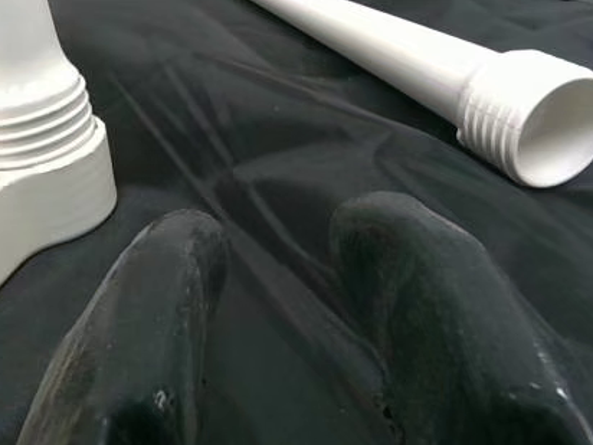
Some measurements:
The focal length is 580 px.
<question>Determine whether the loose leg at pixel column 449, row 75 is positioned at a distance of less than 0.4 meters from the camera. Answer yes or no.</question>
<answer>Yes.</answer>
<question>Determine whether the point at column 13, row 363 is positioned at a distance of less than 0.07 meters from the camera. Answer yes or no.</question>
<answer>No.</answer>
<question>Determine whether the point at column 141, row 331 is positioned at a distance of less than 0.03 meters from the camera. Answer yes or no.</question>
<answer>No.</answer>
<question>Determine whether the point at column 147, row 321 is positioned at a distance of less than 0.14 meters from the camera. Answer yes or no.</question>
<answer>Yes.</answer>
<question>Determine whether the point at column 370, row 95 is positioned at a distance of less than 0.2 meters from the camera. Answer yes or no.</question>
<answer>No.</answer>
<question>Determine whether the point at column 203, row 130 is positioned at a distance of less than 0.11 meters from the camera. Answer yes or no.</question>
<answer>No.</answer>
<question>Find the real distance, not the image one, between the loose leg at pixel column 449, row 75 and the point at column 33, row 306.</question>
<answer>0.195 meters.</answer>
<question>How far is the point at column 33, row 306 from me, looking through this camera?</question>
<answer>0.186 meters.</answer>
